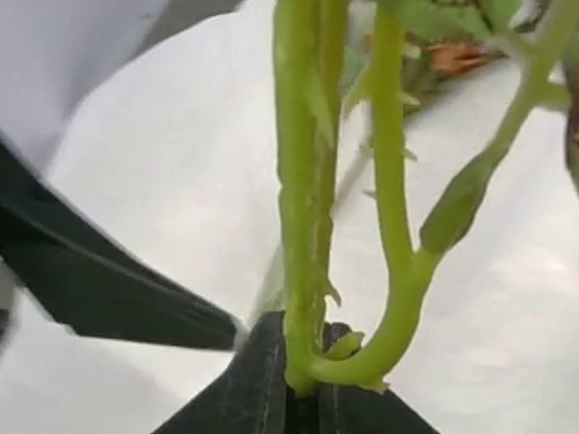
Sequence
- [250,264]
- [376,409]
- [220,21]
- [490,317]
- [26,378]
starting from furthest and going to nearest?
[220,21] → [26,378] → [250,264] → [490,317] → [376,409]

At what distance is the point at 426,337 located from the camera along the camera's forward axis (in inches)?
20.60

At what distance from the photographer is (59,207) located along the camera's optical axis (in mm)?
235

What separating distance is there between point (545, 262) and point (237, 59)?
353 millimetres

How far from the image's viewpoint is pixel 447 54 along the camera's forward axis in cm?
56.0

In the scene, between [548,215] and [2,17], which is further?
[2,17]

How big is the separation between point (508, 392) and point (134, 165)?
16.24 inches

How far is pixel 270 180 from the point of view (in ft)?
2.079

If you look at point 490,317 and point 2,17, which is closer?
point 490,317

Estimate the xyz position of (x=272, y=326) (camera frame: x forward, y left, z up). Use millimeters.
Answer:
(134, 3, -21)

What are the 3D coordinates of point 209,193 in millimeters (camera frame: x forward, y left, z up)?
(655, 71, 21)

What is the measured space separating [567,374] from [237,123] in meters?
0.362

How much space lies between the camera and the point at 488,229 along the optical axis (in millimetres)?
531

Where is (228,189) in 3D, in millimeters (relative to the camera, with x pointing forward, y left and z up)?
(649, 54, 24)

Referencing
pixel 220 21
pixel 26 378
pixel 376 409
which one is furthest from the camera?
pixel 220 21

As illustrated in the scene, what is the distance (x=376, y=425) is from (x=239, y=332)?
0.534 ft

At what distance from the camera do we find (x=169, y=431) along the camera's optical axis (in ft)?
0.282

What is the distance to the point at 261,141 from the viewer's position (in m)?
0.651

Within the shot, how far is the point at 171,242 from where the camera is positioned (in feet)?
2.149

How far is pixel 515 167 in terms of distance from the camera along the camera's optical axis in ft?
1.770

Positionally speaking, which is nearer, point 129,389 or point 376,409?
point 376,409

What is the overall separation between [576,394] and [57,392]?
44.6 centimetres

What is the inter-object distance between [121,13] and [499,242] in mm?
508
